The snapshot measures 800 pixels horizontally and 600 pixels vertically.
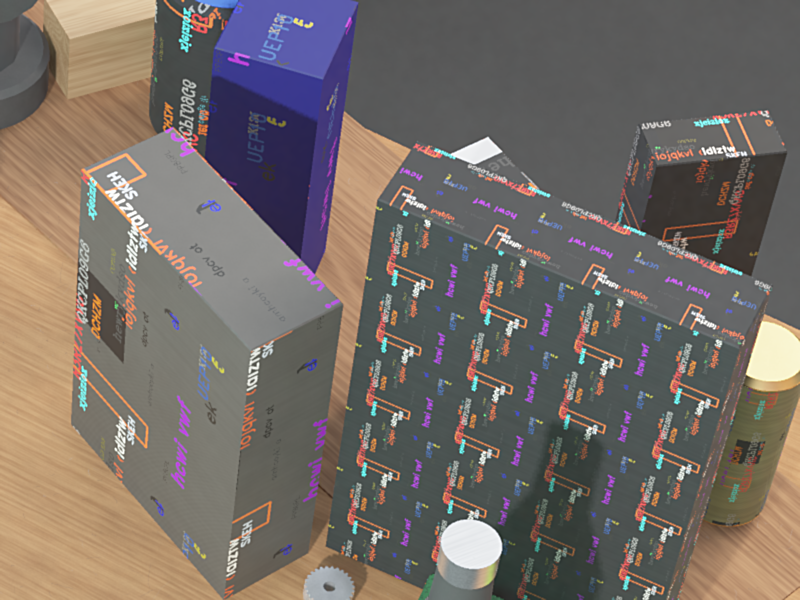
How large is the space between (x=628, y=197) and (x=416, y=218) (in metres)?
0.300

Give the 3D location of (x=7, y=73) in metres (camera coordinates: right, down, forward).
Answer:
(-0.253, -0.146, 1.927)

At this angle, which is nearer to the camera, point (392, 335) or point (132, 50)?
point (392, 335)

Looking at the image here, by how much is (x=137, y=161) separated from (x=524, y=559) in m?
0.309

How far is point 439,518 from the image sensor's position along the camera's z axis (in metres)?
1.679

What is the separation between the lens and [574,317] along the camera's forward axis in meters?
1.521

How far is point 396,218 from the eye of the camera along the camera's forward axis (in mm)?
1529

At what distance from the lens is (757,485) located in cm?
175.7

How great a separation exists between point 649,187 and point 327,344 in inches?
10.21

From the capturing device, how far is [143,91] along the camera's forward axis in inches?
77.94

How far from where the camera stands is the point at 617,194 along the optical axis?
3.116 metres

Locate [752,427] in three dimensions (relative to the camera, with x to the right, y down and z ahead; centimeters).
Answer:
(20.2, 7.3, 171.3)

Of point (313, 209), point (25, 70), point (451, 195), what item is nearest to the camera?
point (451, 195)

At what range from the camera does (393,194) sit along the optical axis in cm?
152.9

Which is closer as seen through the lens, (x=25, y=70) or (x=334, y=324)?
(x=334, y=324)

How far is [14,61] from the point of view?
6.349 feet

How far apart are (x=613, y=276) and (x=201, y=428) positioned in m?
0.267

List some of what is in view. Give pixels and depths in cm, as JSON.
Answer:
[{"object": "block", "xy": [98, 43], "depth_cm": 194.2}, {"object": "box", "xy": [535, 388], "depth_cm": 157.0}]
